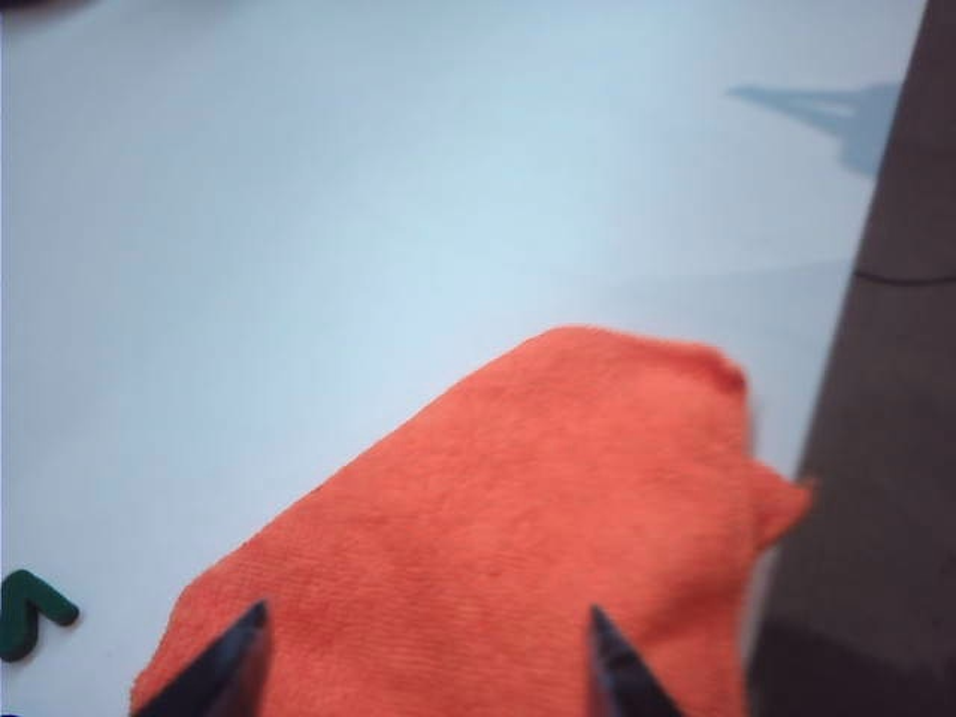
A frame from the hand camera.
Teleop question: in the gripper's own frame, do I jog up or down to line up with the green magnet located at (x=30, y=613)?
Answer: down
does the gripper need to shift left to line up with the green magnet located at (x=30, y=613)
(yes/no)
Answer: Yes.
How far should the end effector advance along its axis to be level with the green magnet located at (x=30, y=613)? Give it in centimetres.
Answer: 6.5
